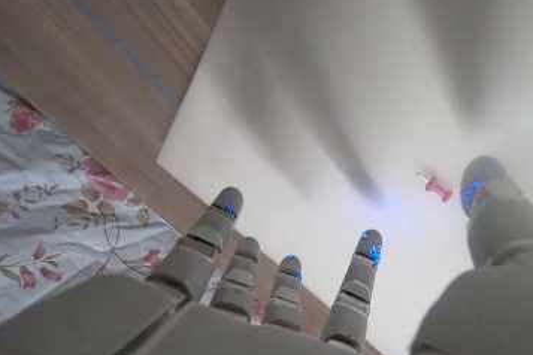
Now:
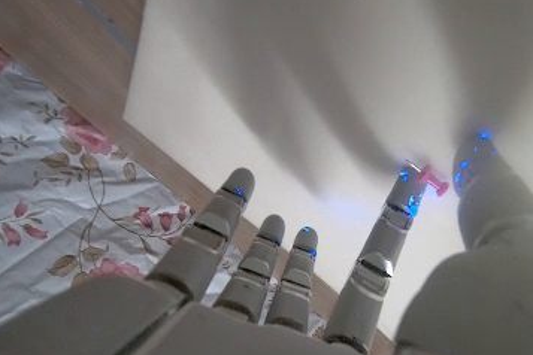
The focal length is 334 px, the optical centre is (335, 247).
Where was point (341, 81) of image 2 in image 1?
[363, 112]
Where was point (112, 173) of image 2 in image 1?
[127, 218]
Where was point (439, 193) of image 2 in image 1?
[444, 199]
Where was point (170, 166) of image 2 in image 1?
[186, 208]
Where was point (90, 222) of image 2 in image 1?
[103, 265]
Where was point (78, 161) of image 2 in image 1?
[95, 208]
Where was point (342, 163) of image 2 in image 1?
[359, 183]
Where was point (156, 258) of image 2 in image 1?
hidden
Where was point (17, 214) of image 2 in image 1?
[35, 257]
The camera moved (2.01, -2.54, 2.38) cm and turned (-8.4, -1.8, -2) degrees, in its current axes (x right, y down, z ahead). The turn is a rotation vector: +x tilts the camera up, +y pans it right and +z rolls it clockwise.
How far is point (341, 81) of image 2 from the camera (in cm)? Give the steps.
In image 1: (363, 112)
Lens distortion: small, but non-square pixels can throw off triangulation
Estimated depth ≈ 13.7 cm
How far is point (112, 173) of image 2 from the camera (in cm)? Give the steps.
In image 1: (127, 218)
Lens distortion: small, but non-square pixels can throw off triangulation
Estimated depth ≈ 44.2 cm
